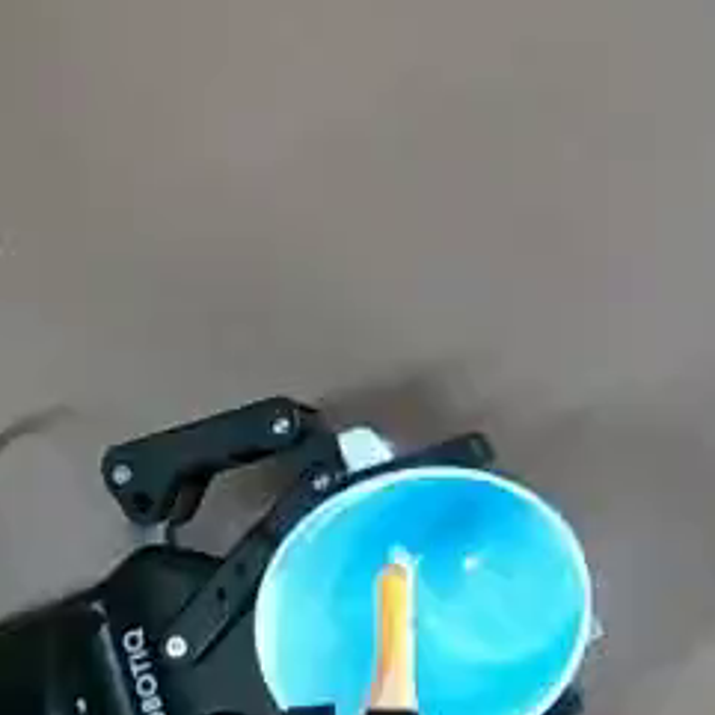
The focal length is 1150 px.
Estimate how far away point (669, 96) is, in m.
0.35
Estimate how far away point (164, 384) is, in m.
0.39
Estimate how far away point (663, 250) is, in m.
0.34
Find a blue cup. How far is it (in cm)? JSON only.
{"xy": [499, 574], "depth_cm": 29.3}
